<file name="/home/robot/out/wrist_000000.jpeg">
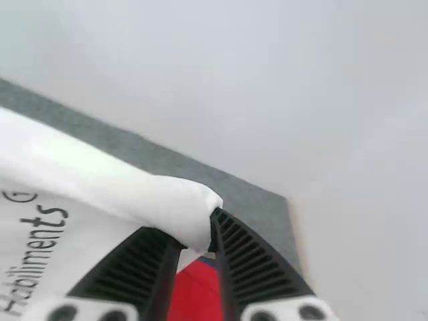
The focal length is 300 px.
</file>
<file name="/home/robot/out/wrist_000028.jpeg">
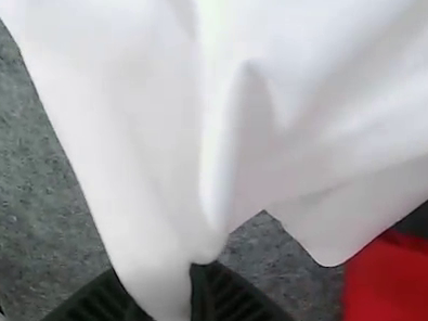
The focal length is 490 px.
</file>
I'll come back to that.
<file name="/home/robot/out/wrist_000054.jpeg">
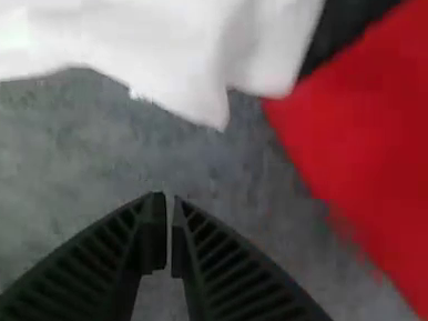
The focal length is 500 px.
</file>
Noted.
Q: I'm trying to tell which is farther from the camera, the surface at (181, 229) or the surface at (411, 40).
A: The surface at (411, 40)
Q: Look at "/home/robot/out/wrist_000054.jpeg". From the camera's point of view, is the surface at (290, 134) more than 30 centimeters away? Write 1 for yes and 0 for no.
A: 0
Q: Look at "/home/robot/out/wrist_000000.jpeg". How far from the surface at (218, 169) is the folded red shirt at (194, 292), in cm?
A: 28.2 centimeters
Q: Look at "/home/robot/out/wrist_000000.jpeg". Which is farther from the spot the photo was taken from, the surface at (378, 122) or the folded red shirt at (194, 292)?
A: The surface at (378, 122)
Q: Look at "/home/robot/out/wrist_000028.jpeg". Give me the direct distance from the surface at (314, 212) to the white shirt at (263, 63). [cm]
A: 4.2 centimeters
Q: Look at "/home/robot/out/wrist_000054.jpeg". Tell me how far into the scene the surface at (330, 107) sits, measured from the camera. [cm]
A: 17.3 centimeters
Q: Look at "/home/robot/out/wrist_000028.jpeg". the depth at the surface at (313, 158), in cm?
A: 12.8 centimeters
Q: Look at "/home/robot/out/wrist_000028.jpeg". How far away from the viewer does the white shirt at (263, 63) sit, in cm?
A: 12.3 centimeters
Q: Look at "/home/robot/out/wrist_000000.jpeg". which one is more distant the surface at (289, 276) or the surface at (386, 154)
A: The surface at (386, 154)
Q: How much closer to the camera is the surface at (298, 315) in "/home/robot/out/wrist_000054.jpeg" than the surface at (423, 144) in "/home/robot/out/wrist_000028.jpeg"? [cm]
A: 2.9 centimeters
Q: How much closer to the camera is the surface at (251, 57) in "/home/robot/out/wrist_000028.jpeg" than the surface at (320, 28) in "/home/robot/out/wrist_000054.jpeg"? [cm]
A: 7.2 centimeters
